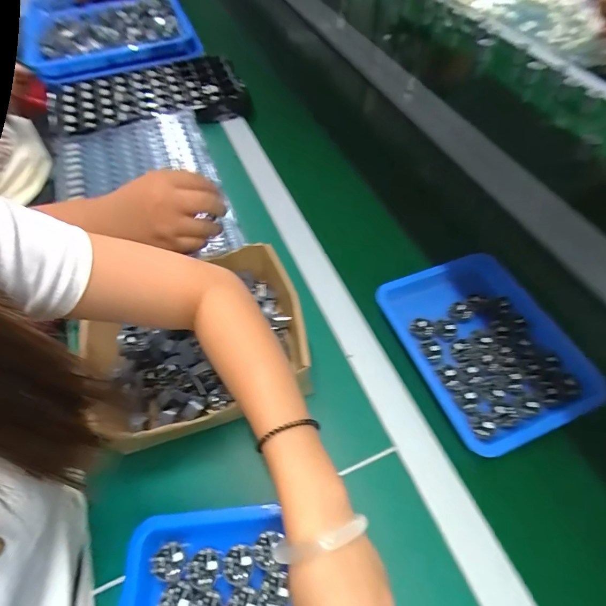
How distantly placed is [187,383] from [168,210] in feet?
0.611

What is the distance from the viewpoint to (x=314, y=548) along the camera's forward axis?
238mm

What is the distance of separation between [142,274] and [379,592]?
277 millimetres

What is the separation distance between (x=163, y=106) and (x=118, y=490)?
0.642 meters

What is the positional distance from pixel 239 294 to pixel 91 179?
16.16 inches

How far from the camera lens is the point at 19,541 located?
20.7 centimetres

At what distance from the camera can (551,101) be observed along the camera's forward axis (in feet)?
2.635

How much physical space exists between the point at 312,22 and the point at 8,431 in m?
1.068

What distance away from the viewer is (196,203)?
1.358 ft

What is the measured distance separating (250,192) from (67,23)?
0.637m

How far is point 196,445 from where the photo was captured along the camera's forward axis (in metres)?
0.375

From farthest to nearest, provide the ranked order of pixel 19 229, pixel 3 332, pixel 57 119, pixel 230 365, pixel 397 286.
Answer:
pixel 57 119, pixel 397 286, pixel 230 365, pixel 19 229, pixel 3 332

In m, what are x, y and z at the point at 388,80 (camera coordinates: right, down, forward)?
(0.178, -0.464, 0.767)

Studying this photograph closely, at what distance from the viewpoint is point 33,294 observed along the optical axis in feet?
0.736

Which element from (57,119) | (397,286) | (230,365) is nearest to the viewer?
(230,365)

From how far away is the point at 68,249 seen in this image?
9.25 inches

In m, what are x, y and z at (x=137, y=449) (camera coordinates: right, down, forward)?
(-0.168, 0.149, 0.372)

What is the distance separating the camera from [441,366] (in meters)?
0.420

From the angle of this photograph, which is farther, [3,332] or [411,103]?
[411,103]

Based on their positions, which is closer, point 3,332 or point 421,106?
point 3,332

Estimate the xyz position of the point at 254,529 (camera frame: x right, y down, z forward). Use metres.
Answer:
(-0.043, 0.198, 0.322)

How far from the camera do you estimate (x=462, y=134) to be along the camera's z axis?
2.191ft
